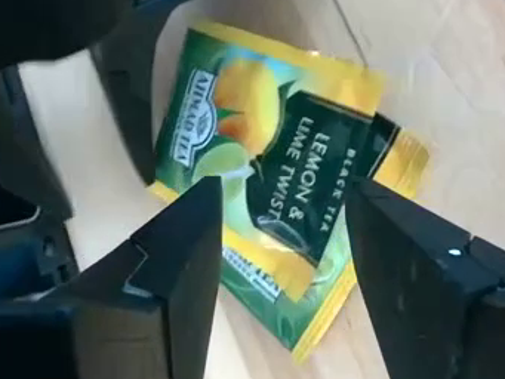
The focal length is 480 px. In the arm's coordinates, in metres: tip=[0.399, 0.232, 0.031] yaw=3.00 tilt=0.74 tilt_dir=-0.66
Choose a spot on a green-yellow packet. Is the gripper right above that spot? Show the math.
Green-yellow packet: pixel (268, 120)
Going straight down, the gripper lands at: (361, 185)
Error right in the picture ≈ -0.027 m
Error up in the picture ≈ 0.017 m
Picture right, in the arm's axes = (cos(yaw), sin(yaw)) = (cos(3.00), sin(3.00)) = (-0.990, 0.141)
Picture up, in the arm's axes = (-sin(yaw), cos(yaw)) = (-0.141, -0.990)
Move = error right · picture right + error up · picture up = -0.027 · (-0.990, 0.141) + 0.017 · (-0.141, -0.990) = (0.024, -0.021) m
Target = tip + move = (0.399, 0.232) + (0.024, -0.021) = (0.423, 0.211) m
Length of the move = √(0.024² + (-0.021)²) = 0.032 m
Lined up (within 0.02 m)? 0.032 ≥ 0.02, so no
